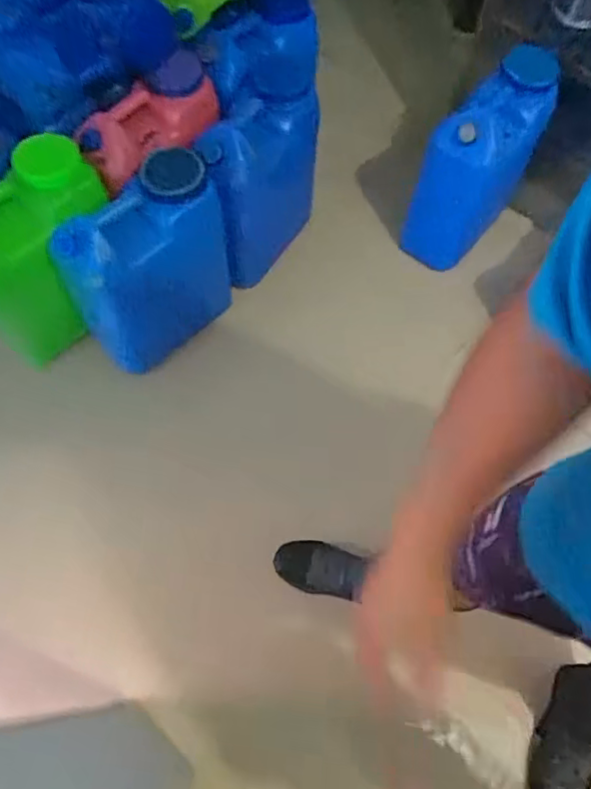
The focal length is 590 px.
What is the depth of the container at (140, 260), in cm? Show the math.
Opposite edges: (76, 305), (218, 194)
Physical span ≈ 37.2 cm
Span in pixels = √((218 − 76)² + (305 − 194)²) = 180 px
Distance = focal length × physical span / span in pixels = 590 × 37.2 / 180 = 121.9 cm
